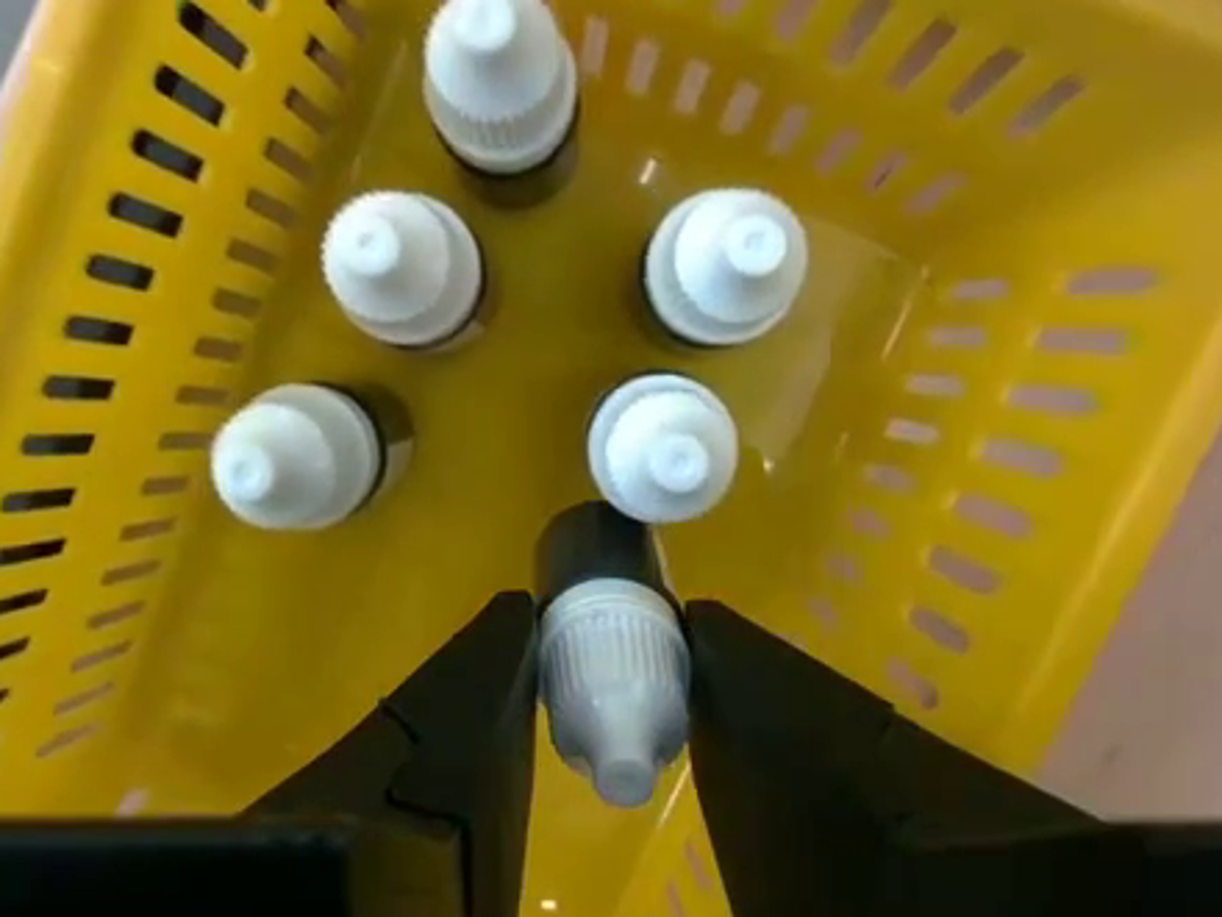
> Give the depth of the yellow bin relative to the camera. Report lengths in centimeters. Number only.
9.9
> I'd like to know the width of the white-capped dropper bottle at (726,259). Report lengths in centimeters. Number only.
1.8
